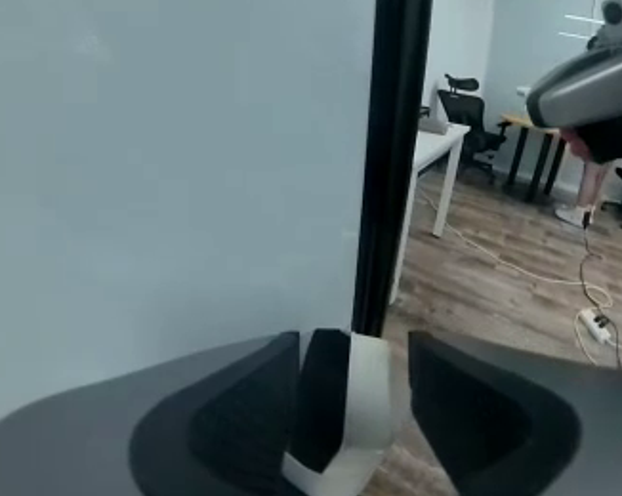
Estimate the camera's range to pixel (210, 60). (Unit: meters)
0.064 m
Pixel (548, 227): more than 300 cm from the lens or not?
no
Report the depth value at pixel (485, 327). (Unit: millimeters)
1294 mm
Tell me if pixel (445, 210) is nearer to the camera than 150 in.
yes
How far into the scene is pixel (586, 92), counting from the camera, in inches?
4.2 in
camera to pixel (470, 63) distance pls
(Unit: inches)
100.0 in
